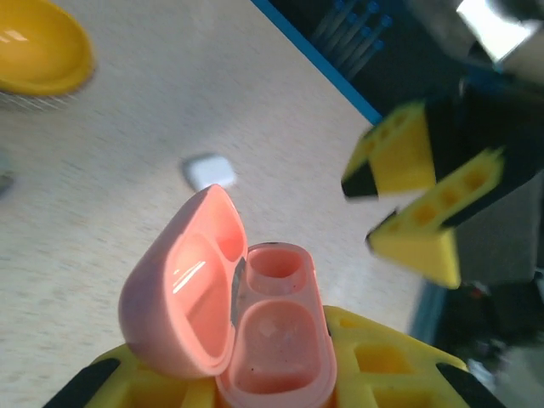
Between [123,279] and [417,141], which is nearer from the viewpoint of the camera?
[417,141]

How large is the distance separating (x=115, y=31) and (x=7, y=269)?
345 mm

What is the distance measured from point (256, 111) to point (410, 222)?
0.417 metres

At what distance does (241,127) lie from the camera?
49.0 centimetres

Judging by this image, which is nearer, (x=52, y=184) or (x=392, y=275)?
(x=52, y=184)

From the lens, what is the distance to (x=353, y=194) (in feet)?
0.661

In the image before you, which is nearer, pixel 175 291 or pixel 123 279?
pixel 175 291

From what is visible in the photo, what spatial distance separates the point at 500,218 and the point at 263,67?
527mm

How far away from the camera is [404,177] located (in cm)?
19.8

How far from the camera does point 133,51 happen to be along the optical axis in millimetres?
455

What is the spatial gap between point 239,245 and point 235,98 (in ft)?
1.495

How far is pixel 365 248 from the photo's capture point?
0.500 metres

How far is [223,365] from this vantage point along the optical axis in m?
0.060

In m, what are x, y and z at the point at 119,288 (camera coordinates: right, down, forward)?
(-0.146, 0.081, 0.314)

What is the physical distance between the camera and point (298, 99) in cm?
58.9

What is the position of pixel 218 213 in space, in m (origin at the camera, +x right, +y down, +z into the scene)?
(-0.015, 0.003, 0.090)

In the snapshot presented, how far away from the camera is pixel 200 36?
1.764 feet
